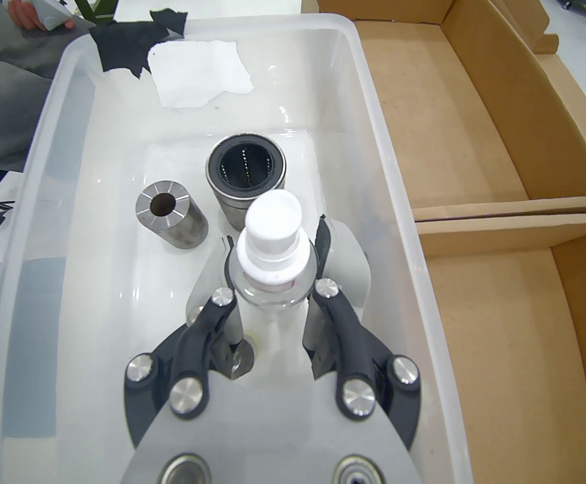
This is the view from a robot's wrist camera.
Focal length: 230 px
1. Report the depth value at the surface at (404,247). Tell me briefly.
About 108 millimetres.
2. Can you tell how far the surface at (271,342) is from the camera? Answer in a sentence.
It's 184 millimetres away.
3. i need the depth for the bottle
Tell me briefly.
97 millimetres, roughly.
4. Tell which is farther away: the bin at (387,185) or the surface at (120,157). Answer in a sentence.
The surface at (120,157) sits farther back.
